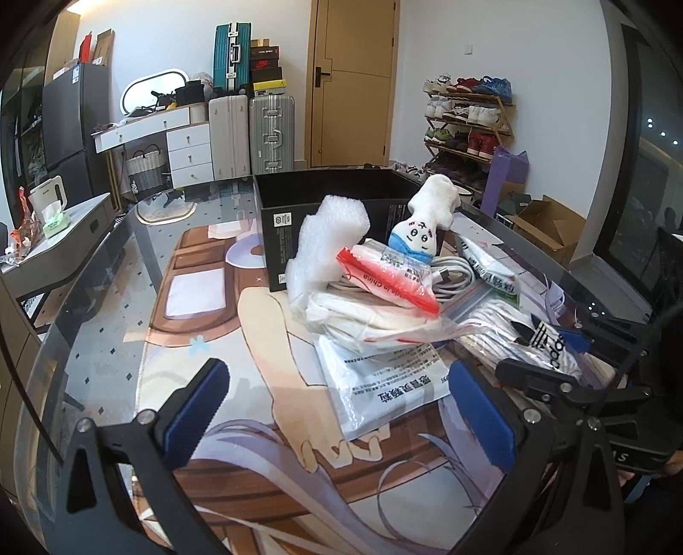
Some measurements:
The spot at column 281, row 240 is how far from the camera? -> around 19 centimeters
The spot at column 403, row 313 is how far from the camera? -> around 13 centimeters
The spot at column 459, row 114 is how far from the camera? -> around 133 centimeters
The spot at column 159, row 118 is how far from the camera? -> around 128 centimeters
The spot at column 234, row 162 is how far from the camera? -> around 173 centimeters
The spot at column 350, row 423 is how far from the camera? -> around 13 centimeters
